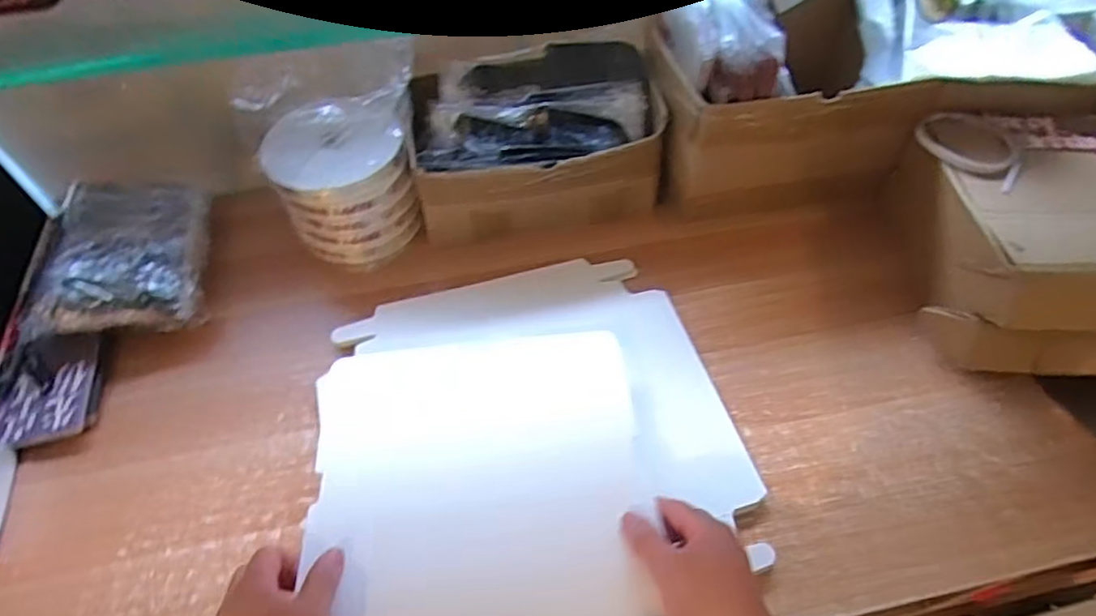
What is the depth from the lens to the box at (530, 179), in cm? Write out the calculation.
Edges: (413, 128), (665, 128)
Physical span across the view ≈ 27.6 cm
Span in pixels = 665 - 413 = 252 px
Focal length ≈ 630 px
Depth = focal length * physical span / span in pixels = 630 * 27.6 / 252 = 69.0 cm
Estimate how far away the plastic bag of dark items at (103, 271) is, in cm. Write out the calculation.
Edges: (30, 289), (201, 288)
Physical span across the view ≈ 18.3 cm
Span in pixels = sqrt((201 - 30)^2 + (289 - 288)^2) = 171 px
Depth = focal length * physical span / span in pixels = 630 * 18.3 / 171 = 67.4 cm
